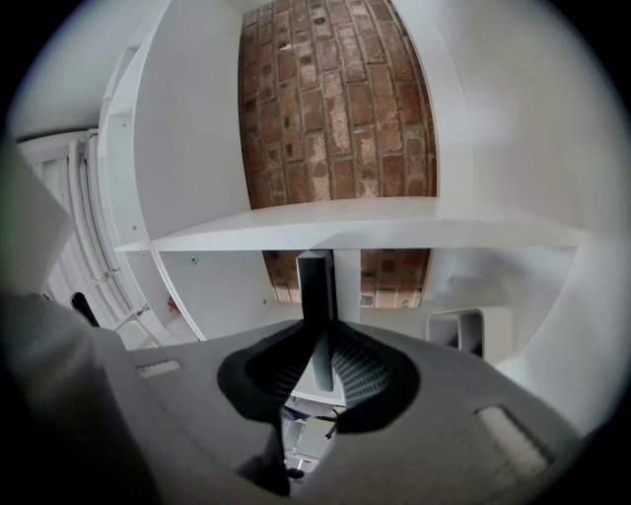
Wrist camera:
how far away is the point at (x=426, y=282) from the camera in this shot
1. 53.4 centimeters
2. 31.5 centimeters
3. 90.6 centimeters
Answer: 2
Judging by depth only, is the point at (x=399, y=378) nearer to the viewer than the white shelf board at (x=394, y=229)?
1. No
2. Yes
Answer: 2
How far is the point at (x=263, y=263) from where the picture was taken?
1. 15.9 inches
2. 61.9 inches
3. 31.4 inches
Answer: 1
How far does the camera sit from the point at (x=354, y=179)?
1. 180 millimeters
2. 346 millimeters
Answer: 2
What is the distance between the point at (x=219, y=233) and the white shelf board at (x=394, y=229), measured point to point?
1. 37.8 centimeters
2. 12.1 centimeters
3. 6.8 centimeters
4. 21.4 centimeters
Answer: 2
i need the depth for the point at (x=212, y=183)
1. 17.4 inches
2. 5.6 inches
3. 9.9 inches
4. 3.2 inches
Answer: 3
